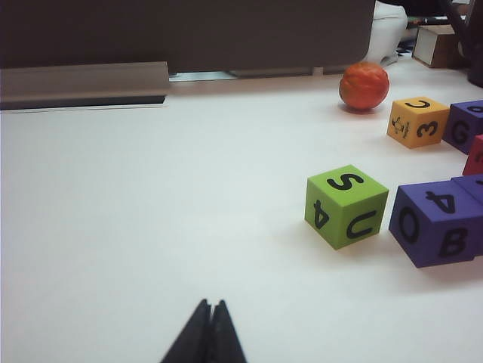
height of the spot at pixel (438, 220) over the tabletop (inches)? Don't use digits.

two inches

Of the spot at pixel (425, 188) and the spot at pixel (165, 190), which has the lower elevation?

the spot at pixel (165, 190)

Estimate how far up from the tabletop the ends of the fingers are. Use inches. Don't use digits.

five inches

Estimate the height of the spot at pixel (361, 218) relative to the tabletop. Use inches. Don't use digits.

one inch

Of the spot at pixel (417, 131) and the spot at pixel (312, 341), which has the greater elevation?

the spot at pixel (417, 131)

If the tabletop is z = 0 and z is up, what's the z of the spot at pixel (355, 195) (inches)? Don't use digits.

two inches

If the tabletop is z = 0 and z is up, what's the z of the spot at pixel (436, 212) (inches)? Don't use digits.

two inches

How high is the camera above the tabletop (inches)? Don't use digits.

nine inches

